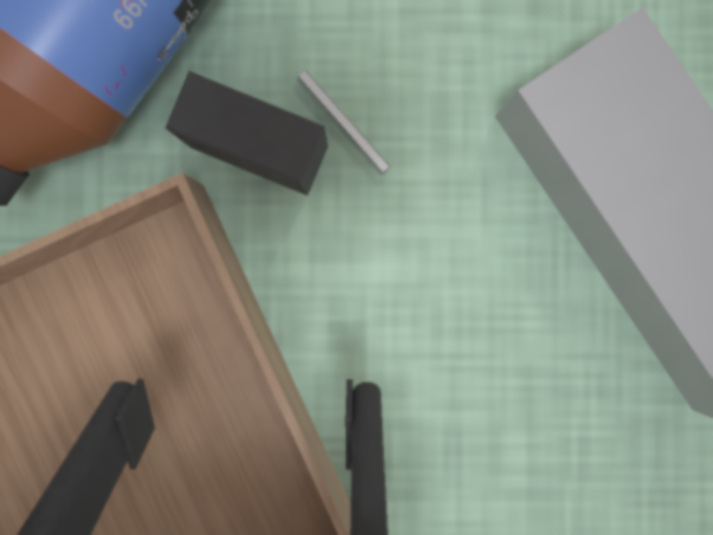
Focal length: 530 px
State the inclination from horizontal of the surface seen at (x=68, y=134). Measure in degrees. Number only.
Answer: 75
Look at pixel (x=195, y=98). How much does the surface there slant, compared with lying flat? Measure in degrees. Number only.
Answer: 0
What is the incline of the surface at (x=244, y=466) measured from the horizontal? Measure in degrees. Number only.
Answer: 0
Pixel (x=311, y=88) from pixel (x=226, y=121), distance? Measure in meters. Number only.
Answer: 0.042
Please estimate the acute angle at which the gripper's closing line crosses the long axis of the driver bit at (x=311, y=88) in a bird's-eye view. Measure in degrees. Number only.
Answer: 49
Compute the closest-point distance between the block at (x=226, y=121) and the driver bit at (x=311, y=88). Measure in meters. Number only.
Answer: 0.008
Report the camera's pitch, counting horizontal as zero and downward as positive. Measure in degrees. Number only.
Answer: 89
